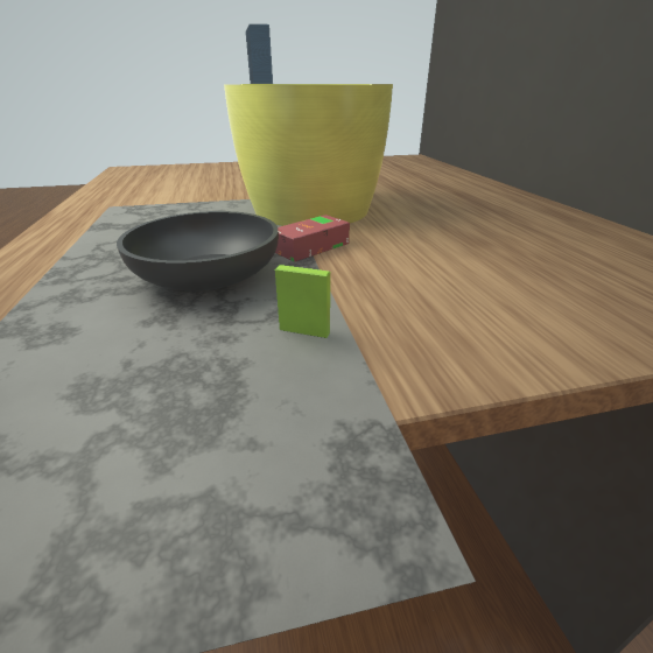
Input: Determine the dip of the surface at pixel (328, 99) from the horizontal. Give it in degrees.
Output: 89
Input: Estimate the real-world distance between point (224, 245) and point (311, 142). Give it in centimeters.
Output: 16.2
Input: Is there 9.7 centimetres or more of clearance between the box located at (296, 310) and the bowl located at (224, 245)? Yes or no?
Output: no
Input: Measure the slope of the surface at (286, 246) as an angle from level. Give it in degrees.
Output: 90
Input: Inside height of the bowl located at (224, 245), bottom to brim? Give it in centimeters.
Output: 4.0
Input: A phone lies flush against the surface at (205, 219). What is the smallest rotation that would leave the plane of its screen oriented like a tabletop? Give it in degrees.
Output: 83
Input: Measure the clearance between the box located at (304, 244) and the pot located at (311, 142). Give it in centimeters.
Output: 2.4
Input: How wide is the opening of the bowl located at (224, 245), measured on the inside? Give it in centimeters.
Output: 14.3
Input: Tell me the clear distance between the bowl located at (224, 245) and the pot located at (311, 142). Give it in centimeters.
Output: 8.7
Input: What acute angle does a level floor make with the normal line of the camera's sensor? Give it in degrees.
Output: 32
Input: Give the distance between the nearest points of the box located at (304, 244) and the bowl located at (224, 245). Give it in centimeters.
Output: 1.4
